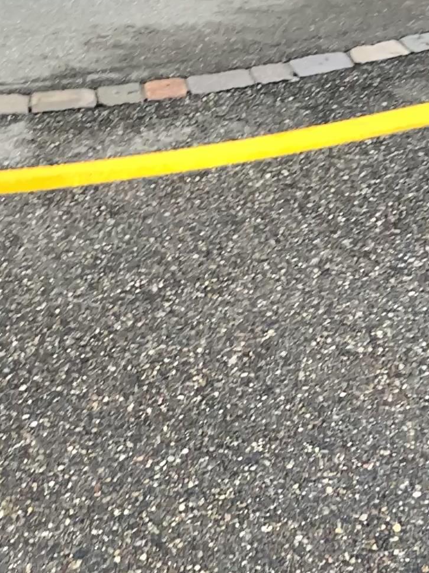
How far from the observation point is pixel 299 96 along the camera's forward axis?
142 inches

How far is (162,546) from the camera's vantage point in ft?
6.02

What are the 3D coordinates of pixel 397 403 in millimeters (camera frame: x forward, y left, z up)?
(2145, -421, -270)

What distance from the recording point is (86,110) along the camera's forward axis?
357cm

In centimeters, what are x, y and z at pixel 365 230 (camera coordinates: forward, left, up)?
(278, -45, 16)

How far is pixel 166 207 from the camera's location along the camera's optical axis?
2.94 metres

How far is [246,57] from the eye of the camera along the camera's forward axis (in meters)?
3.95

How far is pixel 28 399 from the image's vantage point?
2233 millimetres

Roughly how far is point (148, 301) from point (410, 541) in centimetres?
102

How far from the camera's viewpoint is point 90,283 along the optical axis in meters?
2.61

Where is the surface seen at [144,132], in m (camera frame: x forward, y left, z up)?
(3.39, 0.25, 0.54)

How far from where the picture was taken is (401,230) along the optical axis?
278 centimetres

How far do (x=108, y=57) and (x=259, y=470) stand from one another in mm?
2466

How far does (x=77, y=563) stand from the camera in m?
1.81

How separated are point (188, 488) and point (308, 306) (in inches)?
27.7
